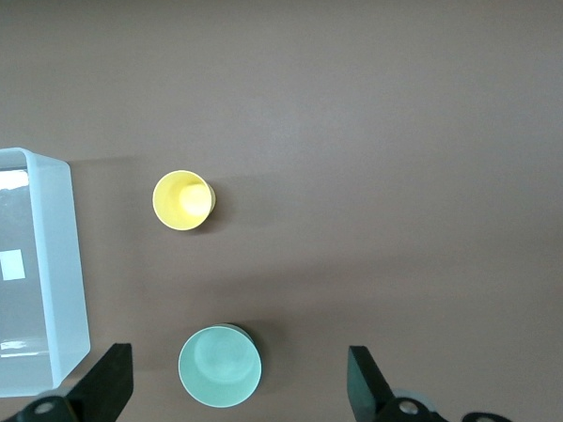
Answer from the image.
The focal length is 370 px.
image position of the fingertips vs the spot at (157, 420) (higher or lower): higher
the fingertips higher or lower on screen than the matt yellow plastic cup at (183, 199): lower
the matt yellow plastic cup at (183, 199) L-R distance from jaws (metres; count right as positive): -0.110
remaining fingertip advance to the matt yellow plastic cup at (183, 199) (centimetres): 37.6
